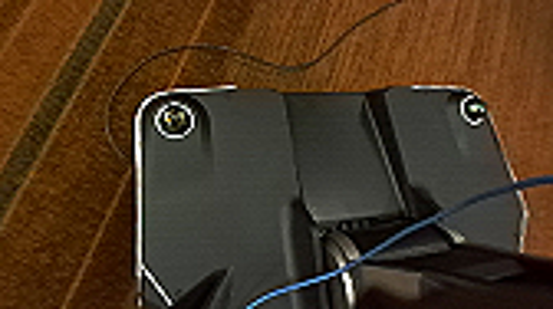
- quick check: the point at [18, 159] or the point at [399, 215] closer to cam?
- The point at [399, 215]
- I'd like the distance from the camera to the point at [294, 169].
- 45.2 cm
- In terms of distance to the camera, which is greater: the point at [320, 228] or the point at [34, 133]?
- The point at [34, 133]
